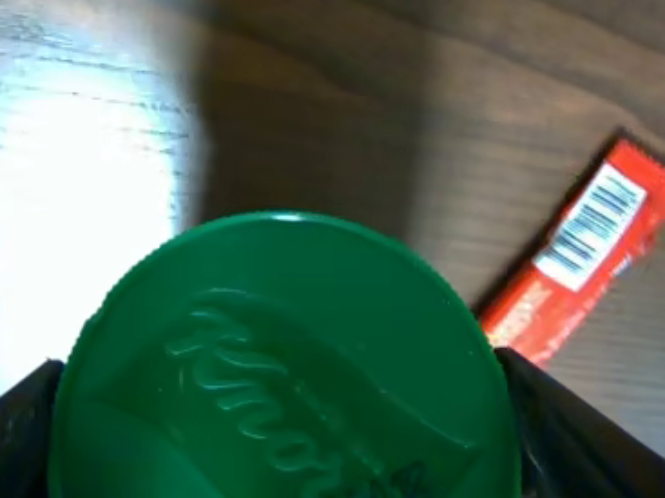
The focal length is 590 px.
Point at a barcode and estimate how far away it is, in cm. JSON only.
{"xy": [598, 218], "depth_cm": 15.7}
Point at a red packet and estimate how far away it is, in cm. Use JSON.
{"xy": [635, 194], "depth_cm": 15.7}
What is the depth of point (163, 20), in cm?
13.4
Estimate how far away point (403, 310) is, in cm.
7.9
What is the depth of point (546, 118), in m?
0.152
